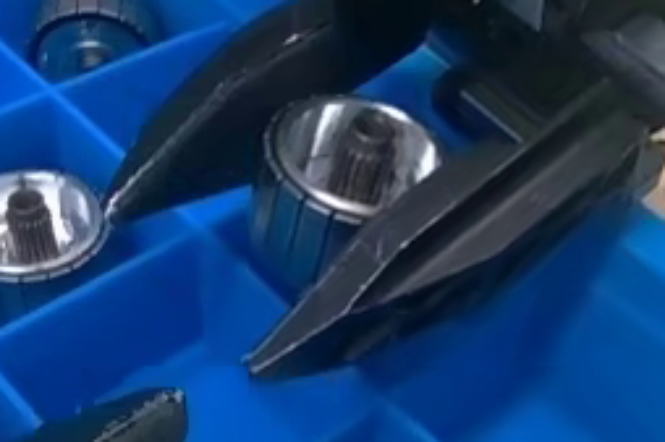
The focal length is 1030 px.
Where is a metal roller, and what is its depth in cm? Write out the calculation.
Pixel: (344, 155)
Edges: (252, 237), (395, 107)
Apparent size = sqrt((395 - 252)^2 + (237 - 107)^2) = 193 px
Physical size: about 3.5 cm
Depth = focal length * physical size / apparent size = 1030 * 3.5 / 193 = 18.7 cm
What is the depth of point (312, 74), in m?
0.188
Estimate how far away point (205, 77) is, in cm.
18.2
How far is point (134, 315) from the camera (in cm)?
21.4
